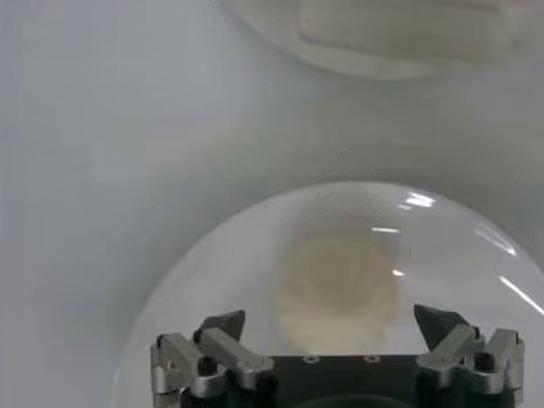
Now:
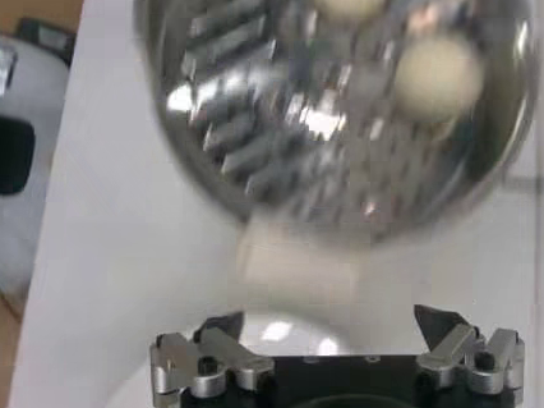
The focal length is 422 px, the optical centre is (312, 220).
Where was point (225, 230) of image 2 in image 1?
[278, 58]
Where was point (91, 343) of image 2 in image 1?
[100, 250]
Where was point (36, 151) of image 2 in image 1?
hidden
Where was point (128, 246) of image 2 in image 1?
[132, 98]
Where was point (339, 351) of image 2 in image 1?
[486, 226]
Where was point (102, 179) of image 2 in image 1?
out of view
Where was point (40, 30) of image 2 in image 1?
out of view
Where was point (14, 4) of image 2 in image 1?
out of view
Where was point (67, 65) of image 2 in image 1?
out of view
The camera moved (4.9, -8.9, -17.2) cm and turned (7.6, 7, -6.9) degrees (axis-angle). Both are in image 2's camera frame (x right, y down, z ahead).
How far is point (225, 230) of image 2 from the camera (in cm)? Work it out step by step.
In image 1: (278, 58)
Lens distortion: small
Without the rotation = (278, 58) rotated by (-7.6, -7, 6.9) degrees = (244, 112)
Parallax in y = 112 − 230 = -118 px
Pixels from centre = 112 − 220 = -108 px
Depth = (focal length × move down − pixels from centre × move ahead) / parallax = (422 × (-8.9) − (-108) × (-17.2)) / (-118) = (-3755.8 − 1857.6) / (-118) = -5613.4 / (-118) = 47.6 cm
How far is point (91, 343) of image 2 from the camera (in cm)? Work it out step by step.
In image 1: (100, 250)
Lens distortion: small
Without the rotation = (100, 250) rotated by (-7.6, -7, 6.9) degrees = (21, 280)
Parallax in x = 21 − 91 = -70 px
Pixels from centre = 21 − 312 = -291 px
Depth = (focal length × move right − pixels from centre × move ahead) / parallax = (422 × 4.9 − (-291) × (-17.2)) / (-70) = (2067.8 − 5005.2) / (-70) = -2937.4 / (-70) = 42.0 cm
